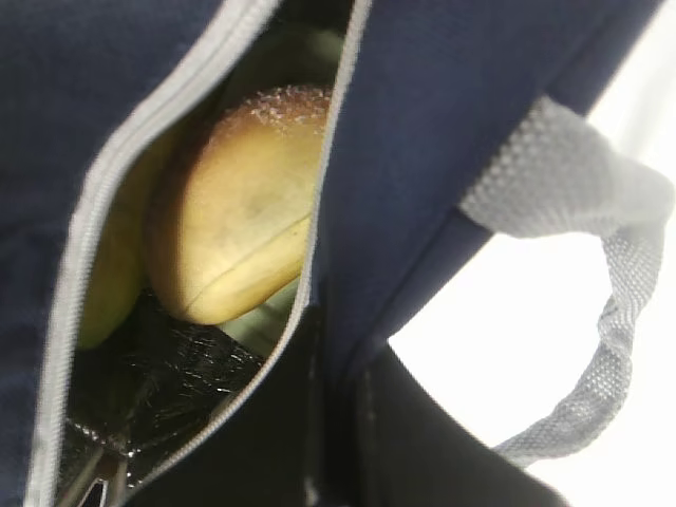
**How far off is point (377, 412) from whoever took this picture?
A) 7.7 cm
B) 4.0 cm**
A

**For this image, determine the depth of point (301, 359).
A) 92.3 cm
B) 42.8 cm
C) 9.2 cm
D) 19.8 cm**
C

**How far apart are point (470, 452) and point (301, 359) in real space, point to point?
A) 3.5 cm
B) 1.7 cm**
A

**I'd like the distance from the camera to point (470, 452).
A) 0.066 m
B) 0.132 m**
A

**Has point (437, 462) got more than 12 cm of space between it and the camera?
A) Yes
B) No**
B

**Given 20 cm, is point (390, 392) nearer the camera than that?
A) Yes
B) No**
A

